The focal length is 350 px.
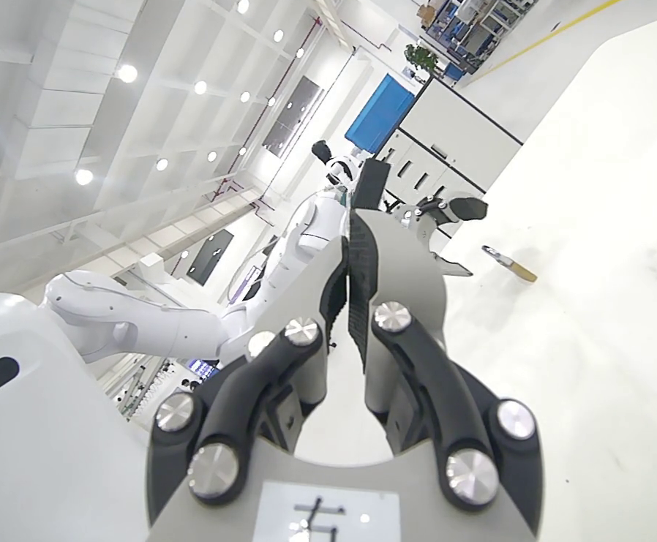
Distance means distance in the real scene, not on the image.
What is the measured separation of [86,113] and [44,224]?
53.35 inches

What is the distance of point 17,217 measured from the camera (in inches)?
132.46

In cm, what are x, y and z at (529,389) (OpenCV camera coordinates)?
(18.2, 10.5, 32.0)

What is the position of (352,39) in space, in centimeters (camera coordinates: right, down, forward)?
(44.5, -388.0, 549.1)

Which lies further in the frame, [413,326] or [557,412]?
[557,412]

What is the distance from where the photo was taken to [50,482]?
0.33 meters

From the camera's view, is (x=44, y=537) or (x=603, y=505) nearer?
(x=603, y=505)

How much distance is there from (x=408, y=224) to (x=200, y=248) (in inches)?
226.62

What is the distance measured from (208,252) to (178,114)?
7.262ft

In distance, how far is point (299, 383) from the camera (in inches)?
3.42

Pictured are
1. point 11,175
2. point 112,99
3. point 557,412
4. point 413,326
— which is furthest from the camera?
point 112,99

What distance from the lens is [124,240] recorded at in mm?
4970

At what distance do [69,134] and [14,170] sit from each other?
58.0 centimetres

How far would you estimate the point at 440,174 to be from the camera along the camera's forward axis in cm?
199.9

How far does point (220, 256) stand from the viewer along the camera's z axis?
5.76 m

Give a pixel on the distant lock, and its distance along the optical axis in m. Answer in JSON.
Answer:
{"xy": [511, 262], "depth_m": 0.391}

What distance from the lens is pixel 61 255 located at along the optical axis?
4183mm

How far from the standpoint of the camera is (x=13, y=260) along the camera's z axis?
3609mm
